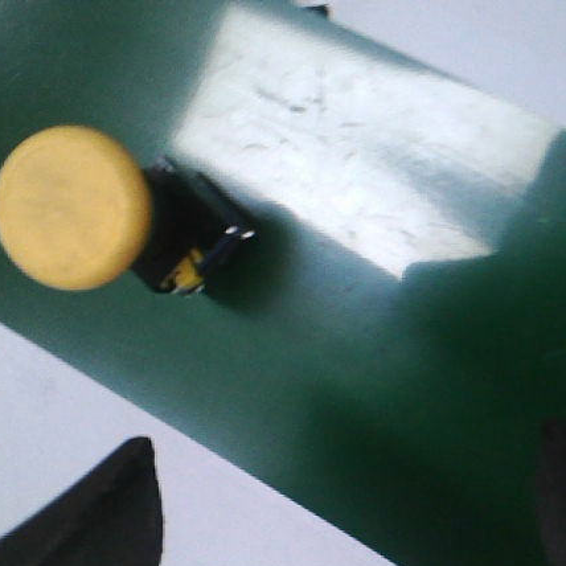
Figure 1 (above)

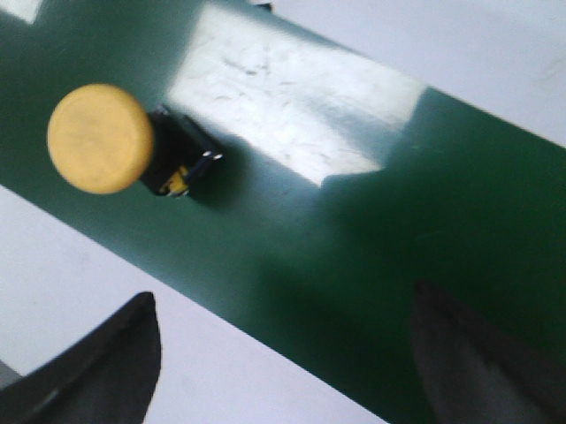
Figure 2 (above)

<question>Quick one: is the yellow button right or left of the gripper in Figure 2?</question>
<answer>left</answer>
